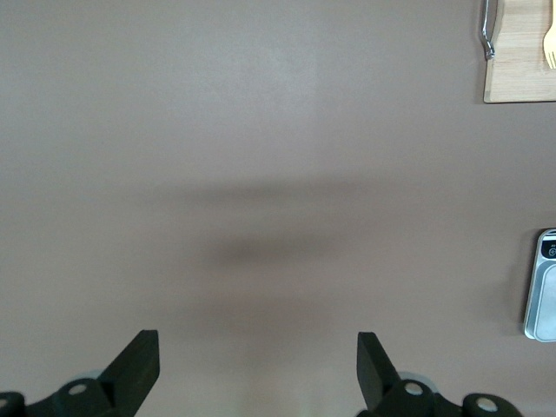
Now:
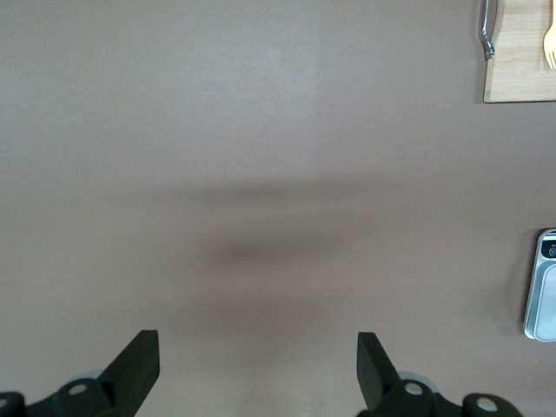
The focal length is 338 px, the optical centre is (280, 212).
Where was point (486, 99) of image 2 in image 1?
[485, 99]
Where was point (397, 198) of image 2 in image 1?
[397, 198]
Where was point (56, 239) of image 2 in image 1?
[57, 239]
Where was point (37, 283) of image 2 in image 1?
[38, 283]
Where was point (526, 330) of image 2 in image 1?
[526, 330]
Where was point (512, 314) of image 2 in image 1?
[512, 314]
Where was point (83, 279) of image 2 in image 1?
[84, 279]
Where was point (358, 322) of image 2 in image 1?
[358, 322]
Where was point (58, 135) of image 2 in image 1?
[59, 136]
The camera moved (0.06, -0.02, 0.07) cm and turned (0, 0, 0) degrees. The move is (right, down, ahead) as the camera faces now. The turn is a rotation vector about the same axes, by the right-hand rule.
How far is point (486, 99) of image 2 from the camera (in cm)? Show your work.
Same point in image 1: (485, 99)
Lens distortion: small
Corrected for the turn = (485, 99) rotated by (0, 0, 0) degrees = (485, 99)
Shift in x = 485 − 486 = -1 px, too small to triangulate
Depth by eye ≈ 49.5 cm
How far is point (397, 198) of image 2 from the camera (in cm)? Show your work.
Same point in image 1: (397, 198)
Lens distortion: small
Corrected for the turn = (397, 198) rotated by (0, 0, 0) degrees = (397, 198)
Shift in x = 397 − 397 = 0 px, too small to triangulate
Depth by eye ≈ 53.0 cm
